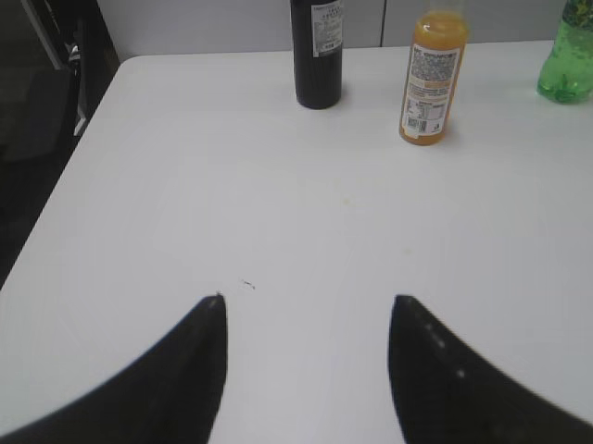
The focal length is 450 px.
Quick one: is the wine bottle at <316, 18> right or left of the gripper in the frame?
A: right
B: left
Answer: A: right
Is the straight-line distance from the robot's fingertips to the juice bottle at <441, 31> more than 17 cm?
A: No
B: Yes
Answer: B: Yes
Should the gripper be moved down or up in the picture so that it moves away from the wine bottle at <316, 18>?
A: down
B: up
Answer: A: down
